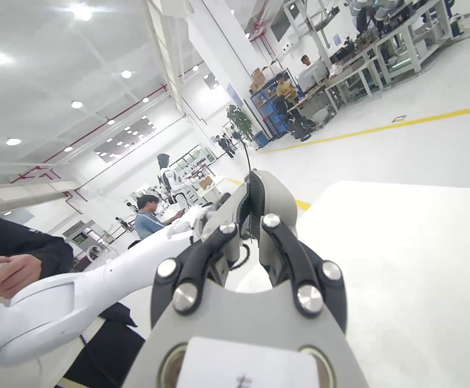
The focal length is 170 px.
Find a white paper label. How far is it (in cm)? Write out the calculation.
Pixel: (213, 363)
Edge pixels: (183, 362), (315, 362)
Size in pixels = 315 − 183 = 132 px
Real size ≈ 3.7 cm
Depth = focal length × real size / size in pixels = 170 × 3.7 / 132 = 4.8 cm
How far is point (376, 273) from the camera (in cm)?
35.0
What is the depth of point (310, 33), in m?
3.425
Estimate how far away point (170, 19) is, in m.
4.105
